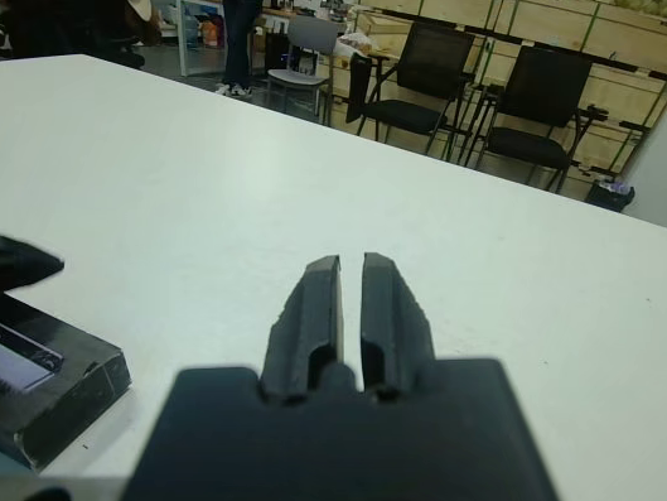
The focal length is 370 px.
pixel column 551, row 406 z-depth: 21.4 cm
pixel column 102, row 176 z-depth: 38.2 cm
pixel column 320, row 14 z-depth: 294.8 cm
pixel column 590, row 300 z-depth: 31.4 cm
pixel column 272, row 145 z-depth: 52.3 cm
